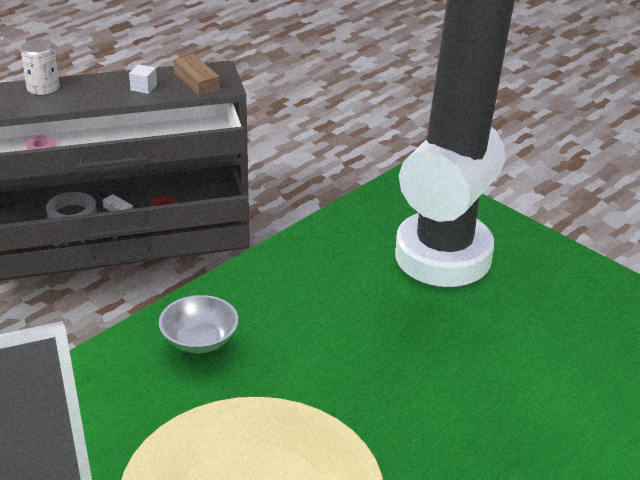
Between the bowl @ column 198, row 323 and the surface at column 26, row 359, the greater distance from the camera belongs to the bowl @ column 198, row 323.
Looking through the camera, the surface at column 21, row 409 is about 911 mm away.
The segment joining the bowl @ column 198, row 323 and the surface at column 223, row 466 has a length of 207 mm.
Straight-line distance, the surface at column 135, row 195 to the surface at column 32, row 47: 423 mm.
